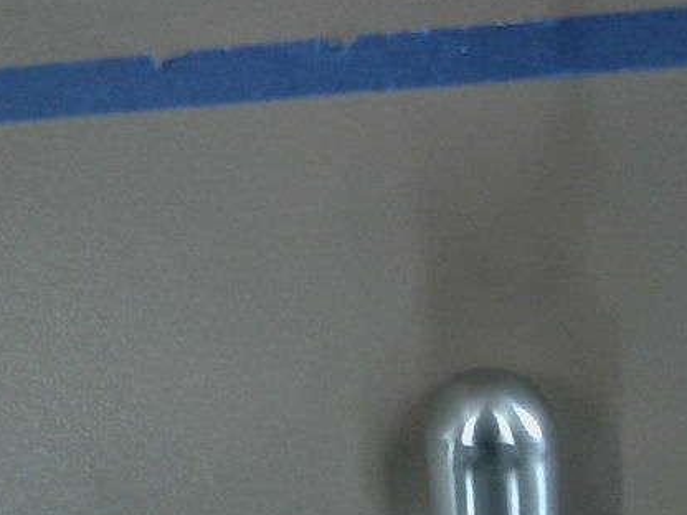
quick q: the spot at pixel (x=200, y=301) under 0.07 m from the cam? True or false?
false
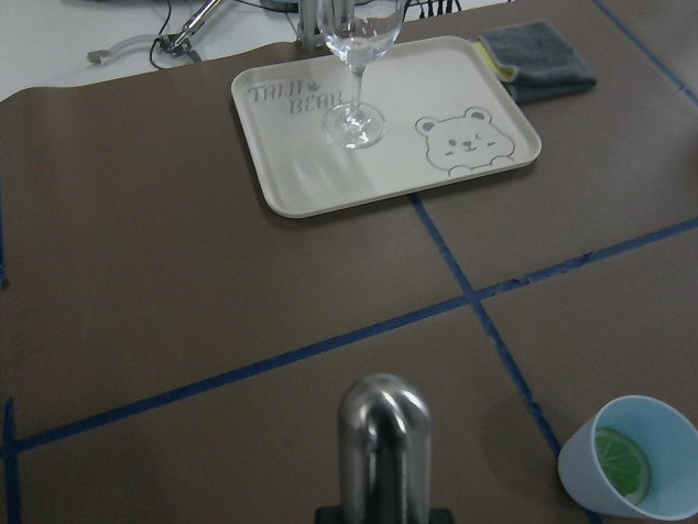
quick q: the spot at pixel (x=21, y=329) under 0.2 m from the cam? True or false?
false
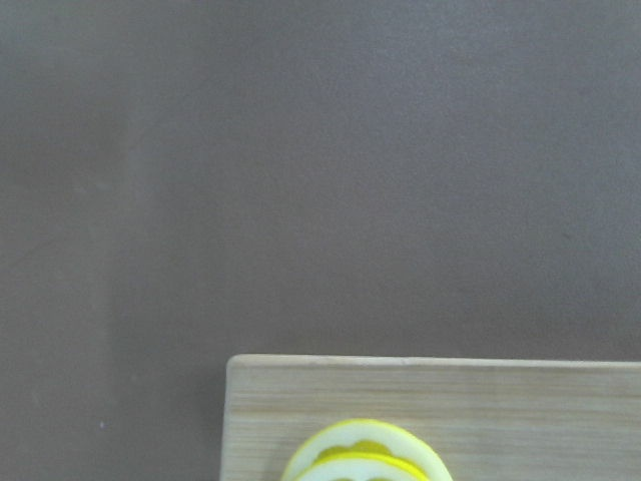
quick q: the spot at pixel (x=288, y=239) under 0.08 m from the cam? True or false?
false
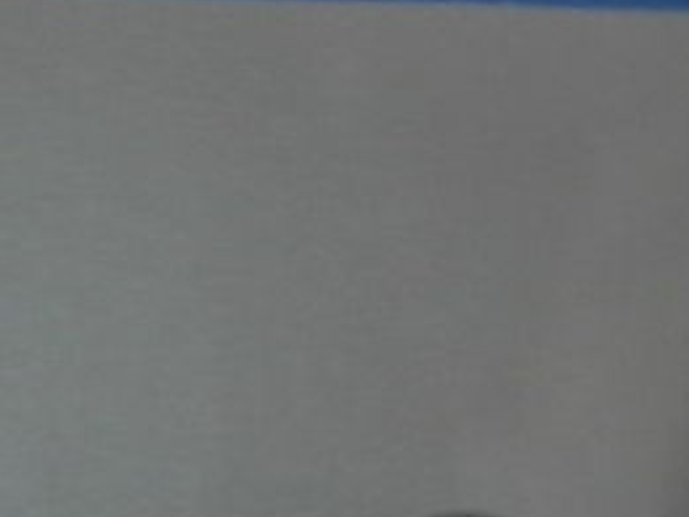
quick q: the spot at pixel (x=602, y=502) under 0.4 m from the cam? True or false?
true
